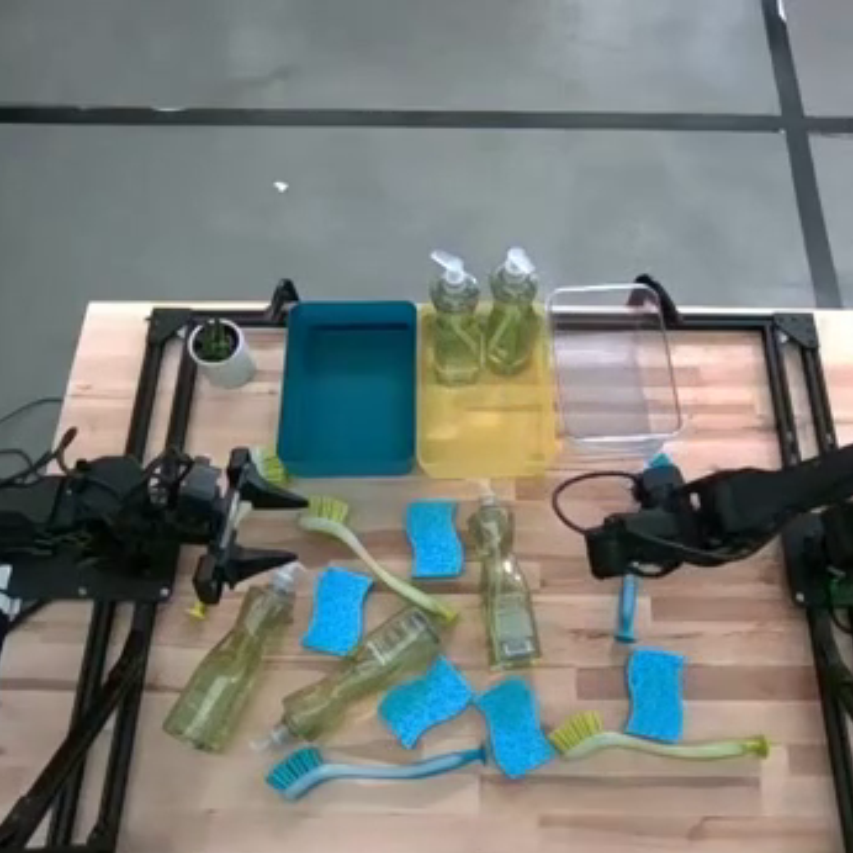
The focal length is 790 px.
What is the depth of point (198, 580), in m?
0.807
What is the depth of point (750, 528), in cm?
74.5
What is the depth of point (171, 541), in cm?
86.7
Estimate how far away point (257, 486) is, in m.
0.900
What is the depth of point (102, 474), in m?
0.793
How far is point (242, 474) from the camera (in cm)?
92.0
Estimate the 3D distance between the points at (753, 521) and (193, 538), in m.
0.584
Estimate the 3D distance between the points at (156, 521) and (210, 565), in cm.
9.1
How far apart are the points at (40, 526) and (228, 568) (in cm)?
21.1
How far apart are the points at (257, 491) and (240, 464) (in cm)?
3.7
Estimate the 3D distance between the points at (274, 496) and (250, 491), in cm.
3.0
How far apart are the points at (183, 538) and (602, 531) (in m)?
0.472
